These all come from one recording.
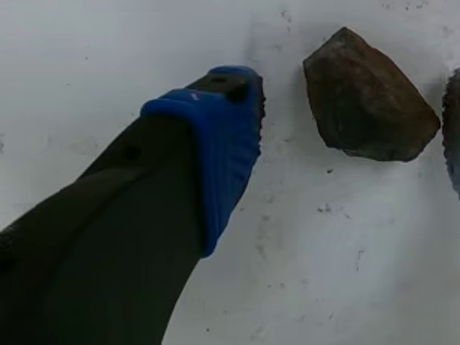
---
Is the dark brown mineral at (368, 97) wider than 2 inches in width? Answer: no
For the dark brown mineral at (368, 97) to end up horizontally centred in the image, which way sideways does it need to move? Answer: left
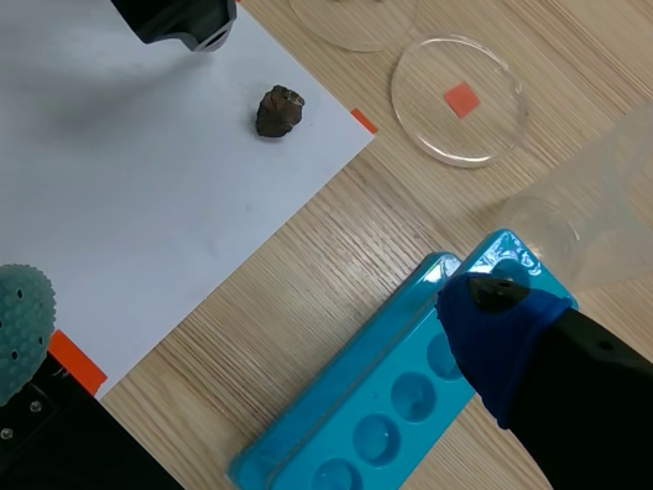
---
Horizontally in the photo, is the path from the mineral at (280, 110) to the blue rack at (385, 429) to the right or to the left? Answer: right
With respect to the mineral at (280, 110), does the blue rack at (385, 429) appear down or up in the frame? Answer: down
